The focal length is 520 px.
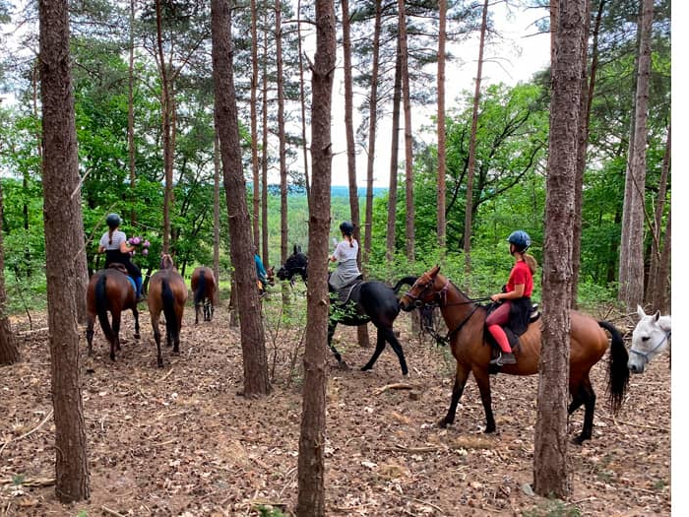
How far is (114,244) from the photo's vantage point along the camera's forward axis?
26.0ft

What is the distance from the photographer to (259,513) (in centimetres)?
389

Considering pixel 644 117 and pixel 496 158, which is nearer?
pixel 644 117

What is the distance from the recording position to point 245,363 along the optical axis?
6360mm

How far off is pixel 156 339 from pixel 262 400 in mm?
2201

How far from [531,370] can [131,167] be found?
1271cm

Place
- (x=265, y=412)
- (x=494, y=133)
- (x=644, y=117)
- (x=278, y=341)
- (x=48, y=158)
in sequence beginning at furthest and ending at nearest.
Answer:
(x=494, y=133), (x=644, y=117), (x=278, y=341), (x=265, y=412), (x=48, y=158)

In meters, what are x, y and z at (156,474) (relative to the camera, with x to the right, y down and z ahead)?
(-1.63, 1.87, 4.33)

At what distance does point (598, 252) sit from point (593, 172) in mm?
3389

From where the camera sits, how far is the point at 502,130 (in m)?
20.4

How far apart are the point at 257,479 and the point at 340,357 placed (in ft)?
12.0

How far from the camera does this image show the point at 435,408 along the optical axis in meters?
6.72

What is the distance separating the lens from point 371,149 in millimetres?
14499

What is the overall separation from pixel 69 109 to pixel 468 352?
4.64 metres

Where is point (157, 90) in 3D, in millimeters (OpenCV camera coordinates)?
(-6341, -5743, 16985)

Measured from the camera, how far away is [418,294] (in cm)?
659

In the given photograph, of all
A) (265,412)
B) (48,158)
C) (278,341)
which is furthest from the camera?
(278,341)

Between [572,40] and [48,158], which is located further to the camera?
[572,40]

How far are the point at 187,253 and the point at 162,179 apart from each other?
3249 mm

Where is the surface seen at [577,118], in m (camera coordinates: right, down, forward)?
(1.75, -1.06, 4.19)

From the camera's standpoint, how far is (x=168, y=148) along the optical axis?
39.8 ft

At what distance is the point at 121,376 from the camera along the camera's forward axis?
6.95 m
